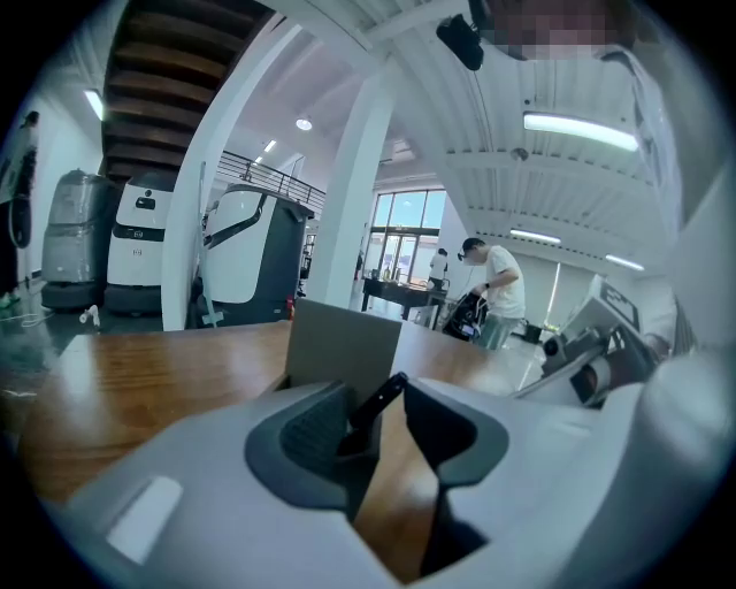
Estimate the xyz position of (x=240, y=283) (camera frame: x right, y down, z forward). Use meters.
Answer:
(-0.861, -0.076, 0.984)

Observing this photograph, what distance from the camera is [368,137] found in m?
0.93

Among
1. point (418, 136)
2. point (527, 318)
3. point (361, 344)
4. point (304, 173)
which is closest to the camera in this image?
point (361, 344)

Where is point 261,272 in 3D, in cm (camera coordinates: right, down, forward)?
(-75.2, -15.7, 106.5)

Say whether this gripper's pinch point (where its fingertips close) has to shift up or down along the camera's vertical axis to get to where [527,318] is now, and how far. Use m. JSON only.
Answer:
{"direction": "down", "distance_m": 0.643}

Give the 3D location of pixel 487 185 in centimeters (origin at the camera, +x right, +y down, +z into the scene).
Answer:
(198.7, -189.1, 238.1)

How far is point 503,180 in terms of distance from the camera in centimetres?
204.9

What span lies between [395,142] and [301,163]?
11.009 ft

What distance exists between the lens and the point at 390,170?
5.78m

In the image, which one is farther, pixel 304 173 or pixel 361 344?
pixel 304 173

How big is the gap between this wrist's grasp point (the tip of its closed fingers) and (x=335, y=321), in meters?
0.05

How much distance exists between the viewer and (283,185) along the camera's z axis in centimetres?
517.2

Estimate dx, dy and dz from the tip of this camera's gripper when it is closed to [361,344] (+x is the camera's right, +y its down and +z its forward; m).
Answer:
(-0.015, -0.017, 0.016)

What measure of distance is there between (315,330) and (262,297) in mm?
1196

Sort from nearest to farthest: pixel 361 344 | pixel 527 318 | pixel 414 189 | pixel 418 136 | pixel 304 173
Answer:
pixel 361 344, pixel 418 136, pixel 527 318, pixel 304 173, pixel 414 189

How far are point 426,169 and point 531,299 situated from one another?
209.89 inches

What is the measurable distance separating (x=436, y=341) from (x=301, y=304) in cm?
54.2

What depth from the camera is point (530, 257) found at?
4.08m

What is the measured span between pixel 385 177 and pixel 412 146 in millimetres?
1791

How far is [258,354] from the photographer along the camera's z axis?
28.3 centimetres

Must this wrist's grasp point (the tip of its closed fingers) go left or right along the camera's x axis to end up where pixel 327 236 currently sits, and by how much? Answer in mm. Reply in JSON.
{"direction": "left", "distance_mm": 286}

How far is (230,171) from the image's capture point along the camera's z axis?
12.291ft

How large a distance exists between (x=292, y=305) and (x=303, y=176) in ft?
20.53

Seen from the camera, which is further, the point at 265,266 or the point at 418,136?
the point at 418,136

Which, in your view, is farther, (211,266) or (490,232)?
(490,232)

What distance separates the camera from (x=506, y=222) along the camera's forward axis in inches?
128.43

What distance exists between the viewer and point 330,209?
3.364 feet
